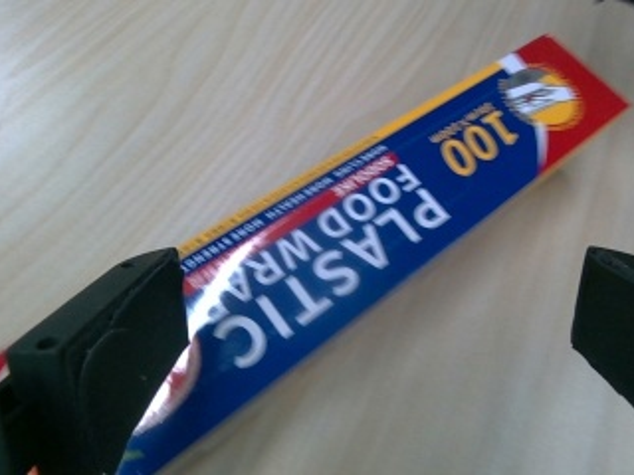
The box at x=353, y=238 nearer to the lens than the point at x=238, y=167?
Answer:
yes
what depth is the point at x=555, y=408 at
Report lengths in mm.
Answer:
172 mm
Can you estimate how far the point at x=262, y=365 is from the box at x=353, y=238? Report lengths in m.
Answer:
0.048 m
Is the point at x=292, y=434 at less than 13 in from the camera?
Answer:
yes
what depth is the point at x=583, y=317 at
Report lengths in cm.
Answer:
8.7 cm
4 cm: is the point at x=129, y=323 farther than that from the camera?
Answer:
yes
